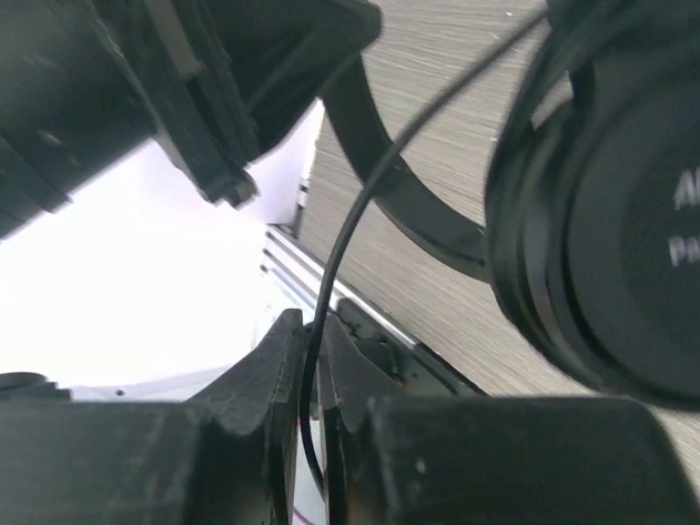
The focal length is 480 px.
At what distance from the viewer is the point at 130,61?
0.350ft

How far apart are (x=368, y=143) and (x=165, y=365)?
65.9 cm

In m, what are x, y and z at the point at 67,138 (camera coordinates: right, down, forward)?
(-0.072, -0.032, 0.116)

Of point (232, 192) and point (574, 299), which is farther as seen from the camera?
point (232, 192)

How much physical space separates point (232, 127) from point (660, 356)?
4.91 inches

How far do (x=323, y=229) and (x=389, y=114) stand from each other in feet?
0.605

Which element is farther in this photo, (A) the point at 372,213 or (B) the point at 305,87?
(A) the point at 372,213

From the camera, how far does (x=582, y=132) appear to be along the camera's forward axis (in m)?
0.081

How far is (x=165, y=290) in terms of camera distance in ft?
2.303

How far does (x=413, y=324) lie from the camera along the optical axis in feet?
1.734

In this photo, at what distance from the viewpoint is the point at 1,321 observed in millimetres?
578

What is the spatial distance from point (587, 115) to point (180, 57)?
0.303ft

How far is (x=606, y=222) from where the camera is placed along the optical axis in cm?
8.3

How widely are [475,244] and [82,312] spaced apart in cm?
61.0

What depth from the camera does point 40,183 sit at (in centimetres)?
11.8

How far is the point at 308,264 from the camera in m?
0.677

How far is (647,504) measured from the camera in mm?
31

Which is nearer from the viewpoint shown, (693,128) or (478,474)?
(478,474)

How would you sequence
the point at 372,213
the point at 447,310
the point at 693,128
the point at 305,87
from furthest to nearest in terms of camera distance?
the point at 372,213
the point at 447,310
the point at 305,87
the point at 693,128

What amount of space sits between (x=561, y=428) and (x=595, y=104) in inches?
2.55

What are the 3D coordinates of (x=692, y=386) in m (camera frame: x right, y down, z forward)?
(0.061, 0.022, 0.090)

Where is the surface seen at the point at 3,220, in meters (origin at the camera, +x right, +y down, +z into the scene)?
(-0.091, -0.011, 0.119)

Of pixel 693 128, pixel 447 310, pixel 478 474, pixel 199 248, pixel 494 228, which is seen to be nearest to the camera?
pixel 478 474
